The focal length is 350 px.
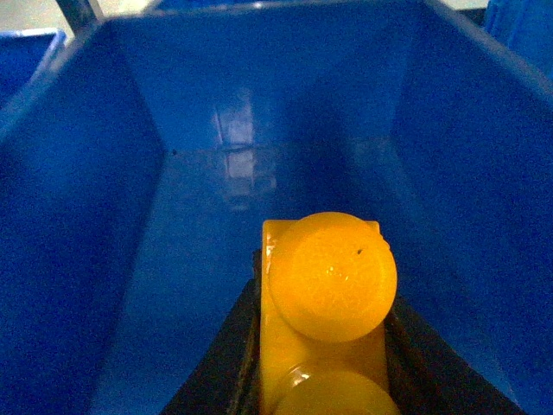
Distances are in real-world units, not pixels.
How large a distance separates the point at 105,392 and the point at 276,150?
0.32m

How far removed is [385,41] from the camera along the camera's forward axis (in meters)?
0.39

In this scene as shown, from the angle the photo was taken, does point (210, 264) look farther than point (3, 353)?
Yes

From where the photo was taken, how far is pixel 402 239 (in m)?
0.36

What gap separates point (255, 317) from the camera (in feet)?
0.25

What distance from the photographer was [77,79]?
298 millimetres

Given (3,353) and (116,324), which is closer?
(3,353)

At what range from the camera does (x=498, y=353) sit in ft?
0.88

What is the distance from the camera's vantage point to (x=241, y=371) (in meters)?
0.07

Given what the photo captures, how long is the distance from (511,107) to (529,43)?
22.33 inches

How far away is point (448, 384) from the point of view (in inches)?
2.50

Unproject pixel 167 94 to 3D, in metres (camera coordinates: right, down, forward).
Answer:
(-0.141, -0.146, 0.418)

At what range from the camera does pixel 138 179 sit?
1.275 ft

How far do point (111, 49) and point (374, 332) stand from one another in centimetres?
40.1

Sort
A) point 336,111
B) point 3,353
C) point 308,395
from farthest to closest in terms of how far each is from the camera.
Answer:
point 336,111
point 3,353
point 308,395

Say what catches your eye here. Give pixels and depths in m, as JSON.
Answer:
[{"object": "yellow brick", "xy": [328, 286], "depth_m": 0.069}]

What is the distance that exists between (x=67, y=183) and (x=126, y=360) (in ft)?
0.50

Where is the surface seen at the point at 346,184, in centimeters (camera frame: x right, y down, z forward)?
(7.4, -3.7, 41.5)
